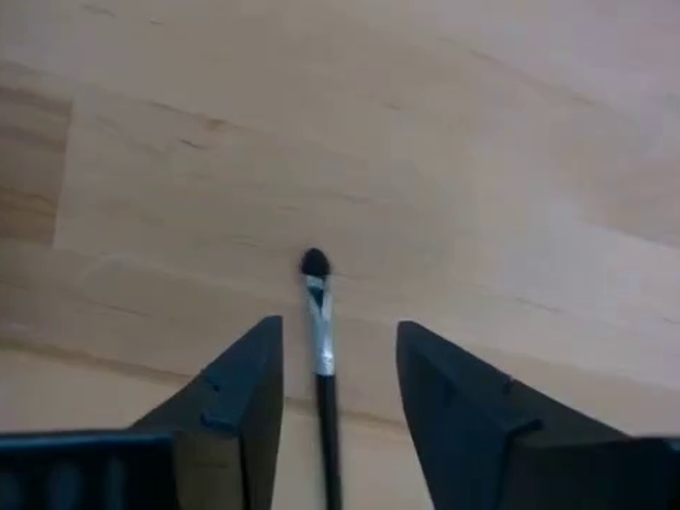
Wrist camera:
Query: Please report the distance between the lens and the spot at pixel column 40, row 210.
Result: 11.4 cm
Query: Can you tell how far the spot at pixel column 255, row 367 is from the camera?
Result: 7.7 cm
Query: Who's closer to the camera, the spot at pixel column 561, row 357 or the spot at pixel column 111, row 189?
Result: the spot at pixel column 111, row 189
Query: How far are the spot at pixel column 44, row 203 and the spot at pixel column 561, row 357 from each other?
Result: 15.6 cm
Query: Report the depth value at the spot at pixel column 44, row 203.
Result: 11.3 cm
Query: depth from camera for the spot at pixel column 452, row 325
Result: 13.9 cm
